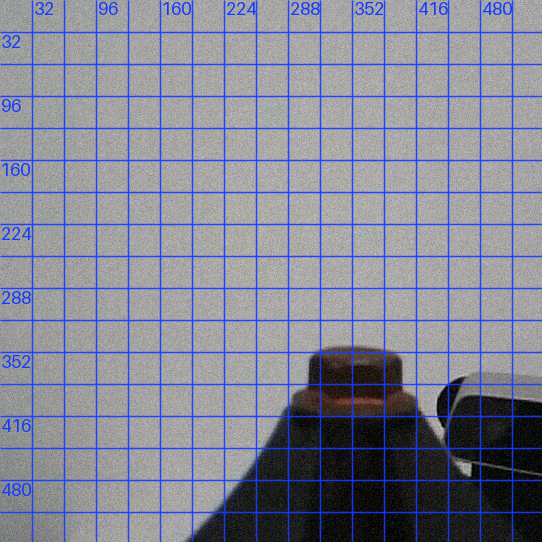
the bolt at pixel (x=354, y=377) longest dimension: 1.4 cm.
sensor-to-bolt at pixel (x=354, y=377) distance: 10.7 cm.
